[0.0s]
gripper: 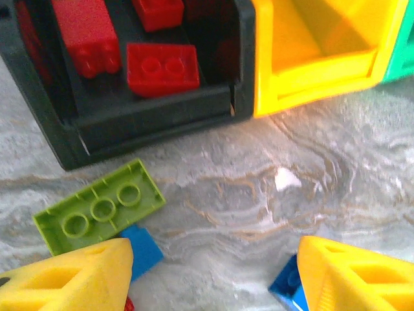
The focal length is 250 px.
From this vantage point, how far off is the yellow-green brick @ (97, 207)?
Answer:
14 centimetres
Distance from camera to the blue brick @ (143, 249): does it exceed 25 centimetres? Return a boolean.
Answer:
false
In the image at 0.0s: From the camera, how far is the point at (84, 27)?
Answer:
16 centimetres
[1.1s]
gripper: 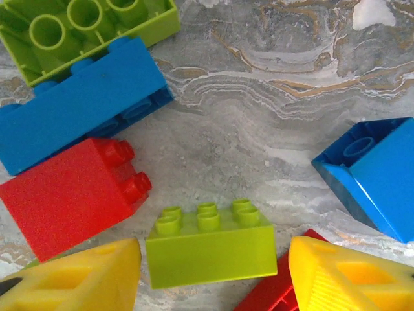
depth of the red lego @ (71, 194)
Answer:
9 centimetres
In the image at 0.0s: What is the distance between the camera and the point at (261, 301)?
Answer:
16 centimetres
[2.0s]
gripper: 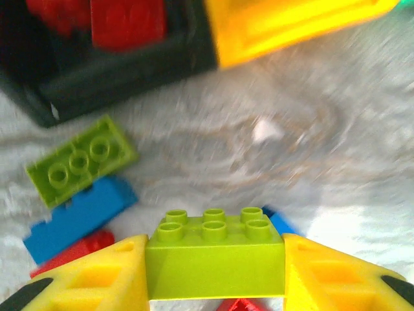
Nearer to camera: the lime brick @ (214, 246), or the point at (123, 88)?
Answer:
the lime brick @ (214, 246)
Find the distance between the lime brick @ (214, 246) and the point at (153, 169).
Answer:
12 centimetres
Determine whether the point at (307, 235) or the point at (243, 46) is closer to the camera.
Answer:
the point at (243, 46)
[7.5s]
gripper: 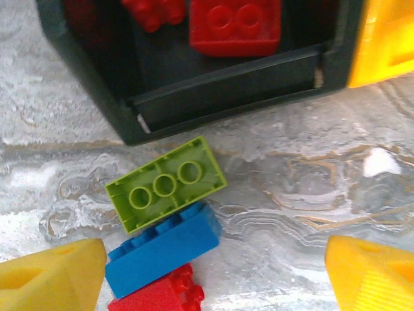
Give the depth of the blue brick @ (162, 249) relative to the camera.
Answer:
13 centimetres
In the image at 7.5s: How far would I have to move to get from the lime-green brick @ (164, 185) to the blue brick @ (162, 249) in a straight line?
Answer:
4 centimetres
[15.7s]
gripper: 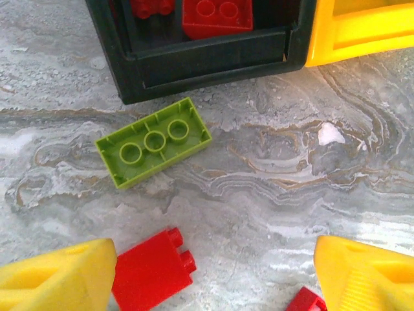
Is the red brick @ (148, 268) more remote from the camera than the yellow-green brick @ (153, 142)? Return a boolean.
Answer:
false
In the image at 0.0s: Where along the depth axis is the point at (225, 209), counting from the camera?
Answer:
18 centimetres
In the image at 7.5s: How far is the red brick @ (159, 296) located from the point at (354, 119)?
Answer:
15 centimetres
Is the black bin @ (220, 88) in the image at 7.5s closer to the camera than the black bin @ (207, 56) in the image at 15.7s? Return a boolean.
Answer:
true
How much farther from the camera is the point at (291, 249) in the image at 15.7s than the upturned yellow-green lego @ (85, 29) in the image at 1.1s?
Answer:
8 centimetres
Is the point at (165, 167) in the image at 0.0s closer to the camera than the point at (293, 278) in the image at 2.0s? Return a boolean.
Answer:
false
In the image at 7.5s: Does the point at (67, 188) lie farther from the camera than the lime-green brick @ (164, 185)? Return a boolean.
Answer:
true
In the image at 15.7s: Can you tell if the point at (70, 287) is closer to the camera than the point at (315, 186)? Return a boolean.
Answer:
true
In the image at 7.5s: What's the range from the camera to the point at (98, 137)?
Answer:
17 centimetres
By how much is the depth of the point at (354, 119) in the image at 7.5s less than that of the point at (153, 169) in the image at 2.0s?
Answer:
3 centimetres
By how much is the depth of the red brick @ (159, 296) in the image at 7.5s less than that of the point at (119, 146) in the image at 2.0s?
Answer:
4 centimetres
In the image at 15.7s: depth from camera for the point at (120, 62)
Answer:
13 centimetres
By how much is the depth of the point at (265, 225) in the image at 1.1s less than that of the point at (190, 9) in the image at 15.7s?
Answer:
8 centimetres
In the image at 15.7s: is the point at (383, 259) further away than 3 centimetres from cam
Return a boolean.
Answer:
true
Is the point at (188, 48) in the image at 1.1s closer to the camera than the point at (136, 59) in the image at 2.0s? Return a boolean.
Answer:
true
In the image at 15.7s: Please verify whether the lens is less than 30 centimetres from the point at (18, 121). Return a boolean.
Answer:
true
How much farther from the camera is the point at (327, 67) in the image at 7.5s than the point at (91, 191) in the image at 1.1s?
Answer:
3 centimetres
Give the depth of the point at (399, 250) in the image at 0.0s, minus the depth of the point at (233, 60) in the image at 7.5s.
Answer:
4 centimetres
